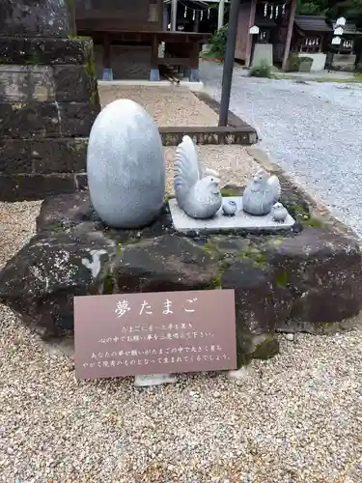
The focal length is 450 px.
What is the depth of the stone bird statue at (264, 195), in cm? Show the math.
Opposite edges: (262, 170), (262, 215)
Real size ≈ 26.5 cm
Size in the image = 215 - 170 = 45 px
Depth = focal length * real size / size in the image = 450 * 26.5 / 45 = 265.0 cm
